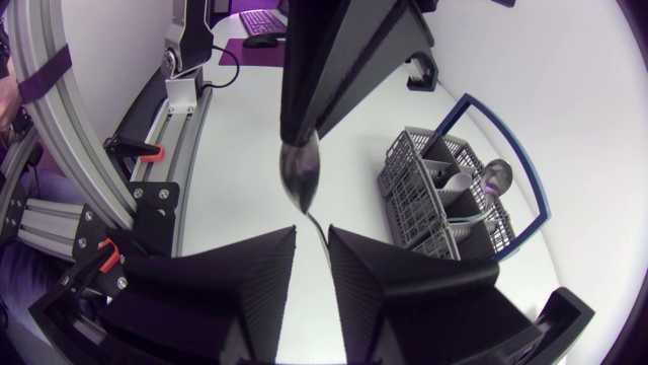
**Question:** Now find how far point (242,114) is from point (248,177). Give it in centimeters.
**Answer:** About 16.5 cm apart.

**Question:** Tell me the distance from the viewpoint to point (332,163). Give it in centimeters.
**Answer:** About 40.5 cm.

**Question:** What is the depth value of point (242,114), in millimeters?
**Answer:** 443 mm.

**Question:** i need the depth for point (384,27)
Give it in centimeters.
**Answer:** It's 7.5 cm away.

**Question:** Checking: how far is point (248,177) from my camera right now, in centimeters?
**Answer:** Somewhere near 34.7 cm.

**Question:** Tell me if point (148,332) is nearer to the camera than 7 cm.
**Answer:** yes

